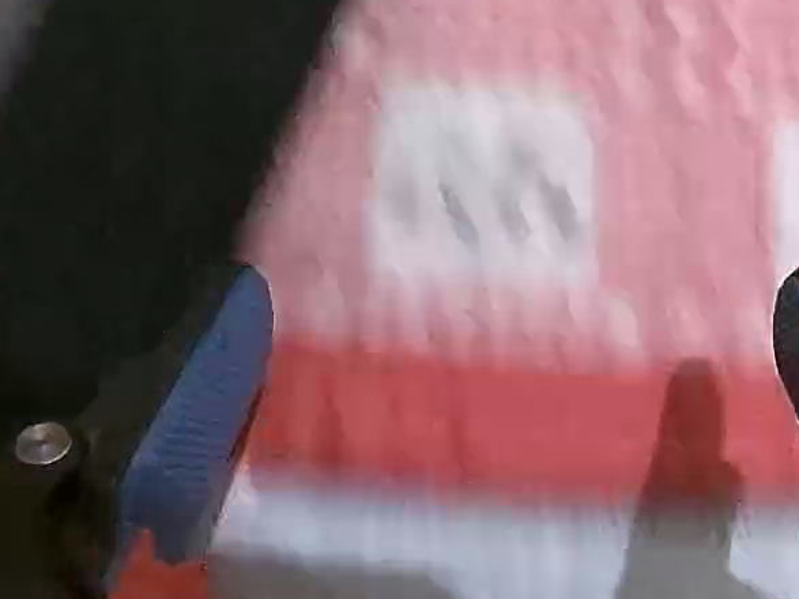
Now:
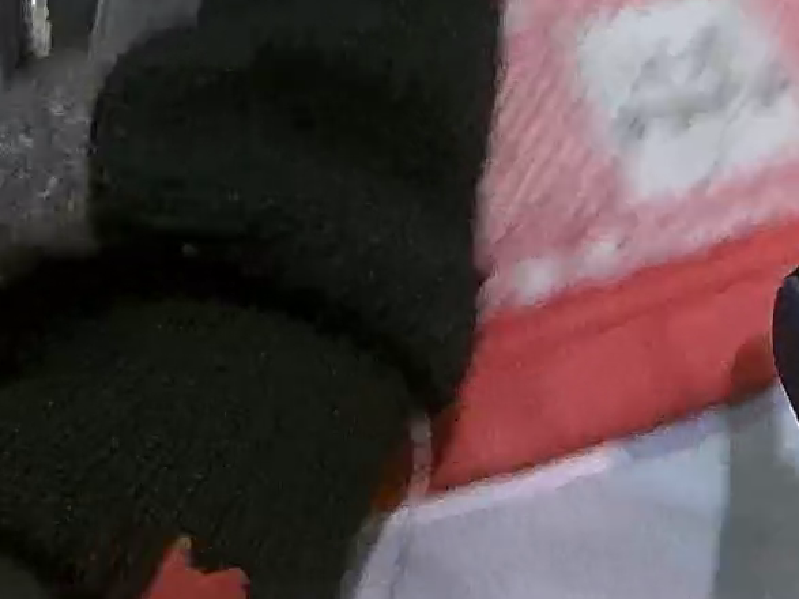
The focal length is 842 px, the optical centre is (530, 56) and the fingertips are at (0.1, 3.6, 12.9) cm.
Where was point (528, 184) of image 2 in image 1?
[293, 217]
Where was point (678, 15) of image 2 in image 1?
[513, 108]
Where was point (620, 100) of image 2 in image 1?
[409, 170]
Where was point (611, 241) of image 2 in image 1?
[342, 301]
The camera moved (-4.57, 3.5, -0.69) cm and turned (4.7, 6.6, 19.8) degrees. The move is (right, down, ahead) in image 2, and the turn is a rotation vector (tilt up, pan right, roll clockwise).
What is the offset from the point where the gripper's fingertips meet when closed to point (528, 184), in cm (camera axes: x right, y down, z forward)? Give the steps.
Same point in image 1: (293, 217)
Lens distortion: small
With the camera's turn undone = (293, 217) rotated by (-4.7, -6.6, -19.8) degrees = (266, 389)
Shift in x = 266 - 528 = -262 px
Pixels from centre = 266 - 530 = -264 px
Depth = (focal length * move right - pixels from centre * move ahead) / shift = (842 * (-4.57) - (-264) * (-0.69)) / (-262) = (-3847.94 - 182.16) / (-262) = -4030.1 / (-262) = 15.4 cm
Right of the camera = (x - centre x) * depth / focal length = (528 - 530) * 15.4 / 842 = 0.0 cm
Down from the camera = (y - centre y) * depth / focal length = (184 - 56) * 15.4 / 842 = 2.3 cm
From the fingertips = (right, down, depth) - fingertips = (0.0, 2.3, 15.4) - (0.1, 3.6, 12.9) = (-0.1, -1.3, 2.5) cm
Between the fingers? no
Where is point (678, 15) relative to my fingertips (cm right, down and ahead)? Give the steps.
Same point in image 1: (513, 108)
Lens distortion: small
With the camera's turn undone = (513, 108) rotated by (-4.7, -6.6, -19.8) degrees = (448, 197)
Shift in x = 448 - 678 = -230 px
Pixels from centre = 448 - 530 = -82 px
Depth = (focal length * move right - pixels from centre * move ahead) / shift = (842 * (-4.57) - (-82) * (-0.69)) / (-230) = (-3847.94 - 56.58) / (-230) = -3904.52 / (-230) = 17.0 cm
Right of the camera = (x - centre x) * depth / focal length = (678 - 530) * 17.0 / 842 = 3.0 cm
Down from the camera = (y - centre y) * depth / focal length = (15 - 56) * 17.0 / 842 = -0.8 cm
From the fingertips = (right, down, depth) - fingertips = (3.0, -0.8, 17.0) - (0.1, 3.6, 12.9) = (2.9, -4.4, 4.1) cm
Between the fingers? no
